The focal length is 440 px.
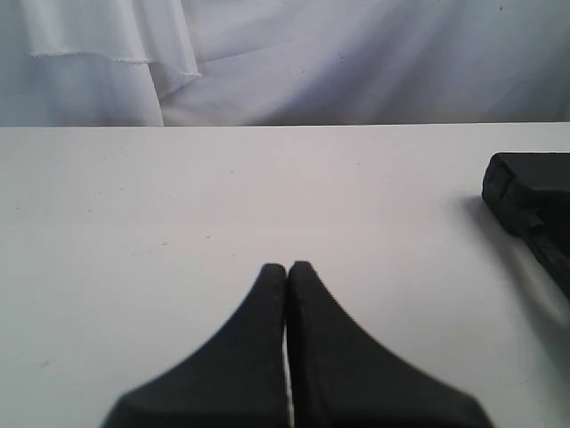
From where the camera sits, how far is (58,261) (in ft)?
1.368

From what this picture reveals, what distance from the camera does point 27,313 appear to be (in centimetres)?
36.2

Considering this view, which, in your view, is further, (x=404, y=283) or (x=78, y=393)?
(x=404, y=283)

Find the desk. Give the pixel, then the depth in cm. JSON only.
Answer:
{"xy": [179, 197], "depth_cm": 50.7}

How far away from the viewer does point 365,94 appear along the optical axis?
34.40 inches

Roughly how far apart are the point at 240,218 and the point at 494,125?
428mm

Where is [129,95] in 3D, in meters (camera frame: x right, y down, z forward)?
(-0.291, -0.186, 0.835)

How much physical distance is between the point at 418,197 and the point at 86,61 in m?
0.647

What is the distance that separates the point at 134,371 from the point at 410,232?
0.278 meters

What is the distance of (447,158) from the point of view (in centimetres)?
57.3

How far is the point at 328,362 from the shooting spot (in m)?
0.069

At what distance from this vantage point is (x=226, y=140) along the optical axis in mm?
639

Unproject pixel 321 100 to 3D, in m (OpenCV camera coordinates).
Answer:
(0.077, -0.189, 0.883)

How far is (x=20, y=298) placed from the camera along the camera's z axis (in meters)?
0.377

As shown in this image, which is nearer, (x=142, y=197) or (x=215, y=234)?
(x=215, y=234)

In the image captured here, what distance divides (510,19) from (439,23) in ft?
0.400

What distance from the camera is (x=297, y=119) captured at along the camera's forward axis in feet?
2.977

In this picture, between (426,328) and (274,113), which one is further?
(274,113)
